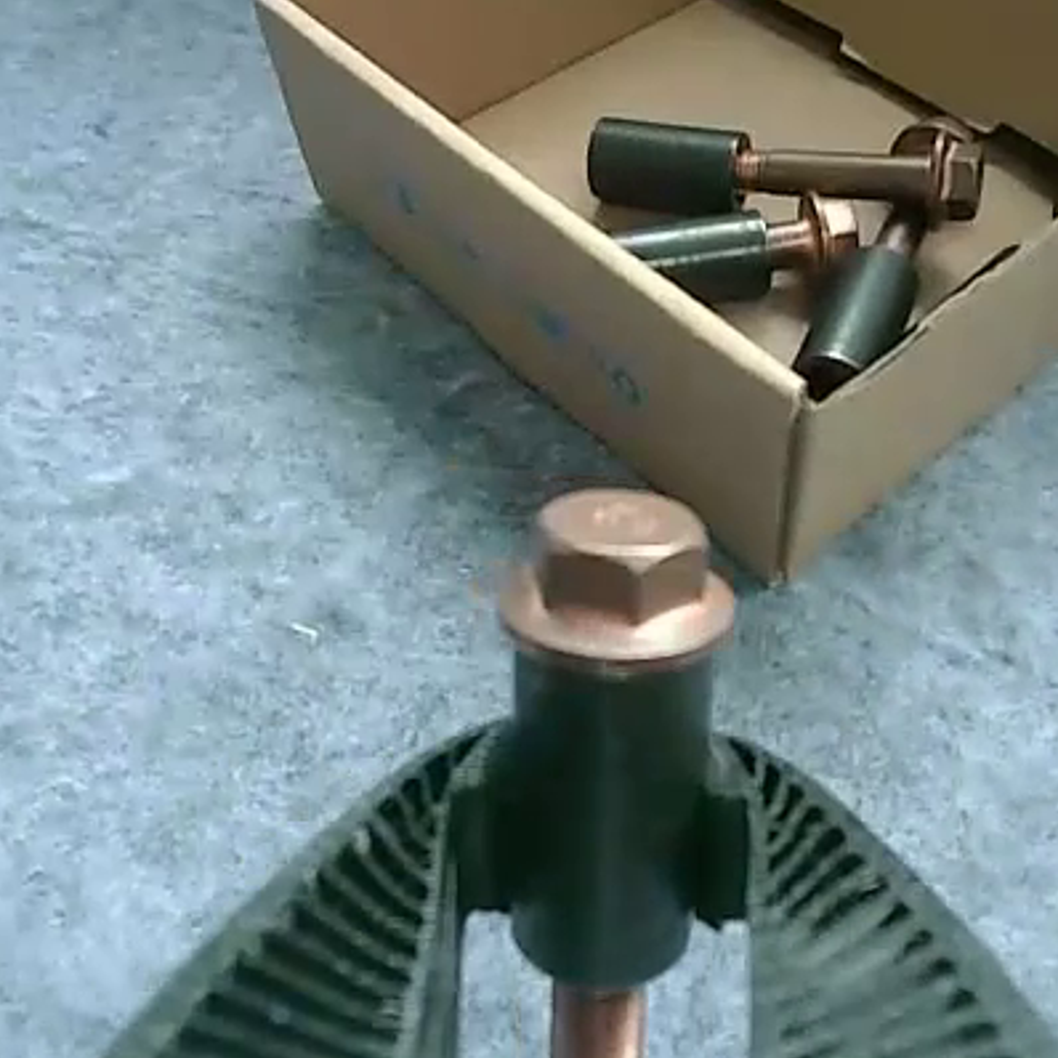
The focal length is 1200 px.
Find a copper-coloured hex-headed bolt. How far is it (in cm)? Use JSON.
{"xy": [615, 591], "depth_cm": 9.6}
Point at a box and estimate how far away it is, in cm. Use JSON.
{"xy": [450, 57], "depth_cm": 28.5}
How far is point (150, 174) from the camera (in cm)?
29.5
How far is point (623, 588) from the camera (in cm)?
9.6
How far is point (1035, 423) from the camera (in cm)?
24.4
